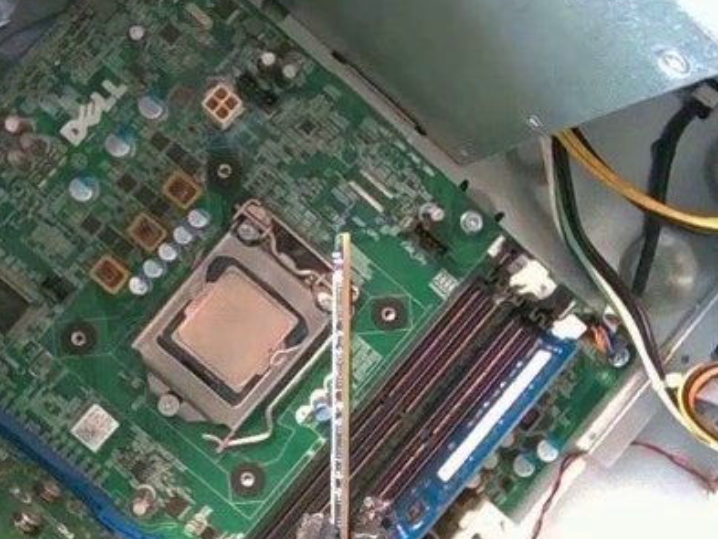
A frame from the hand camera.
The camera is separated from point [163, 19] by 241 millimetres.
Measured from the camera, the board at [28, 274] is 234 millimetres away.
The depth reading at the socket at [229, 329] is 241 millimetres.
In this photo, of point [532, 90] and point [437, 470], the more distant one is point [437, 470].
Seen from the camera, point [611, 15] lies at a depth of 132 millimetres.
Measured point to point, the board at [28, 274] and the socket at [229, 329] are 70 millimetres apart.
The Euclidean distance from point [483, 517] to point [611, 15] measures 166 millimetres.
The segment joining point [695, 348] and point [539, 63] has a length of 162 millimetres.
